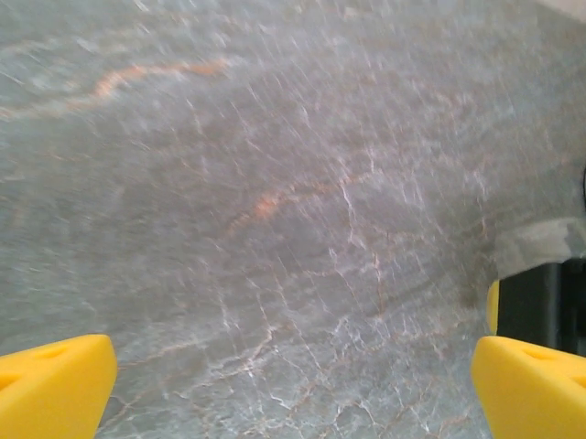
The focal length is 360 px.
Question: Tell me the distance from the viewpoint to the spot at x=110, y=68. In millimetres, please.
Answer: 206 mm from the camera.

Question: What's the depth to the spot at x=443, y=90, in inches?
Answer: It's 13.3 in away.

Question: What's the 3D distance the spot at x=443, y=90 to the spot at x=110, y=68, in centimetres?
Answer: My estimate is 28.3 cm.

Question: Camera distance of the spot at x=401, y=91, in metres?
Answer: Approximately 0.310 m.

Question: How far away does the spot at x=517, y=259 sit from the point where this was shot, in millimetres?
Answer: The spot at x=517, y=259 sits about 305 mm away.

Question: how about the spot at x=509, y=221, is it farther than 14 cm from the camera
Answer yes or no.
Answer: yes

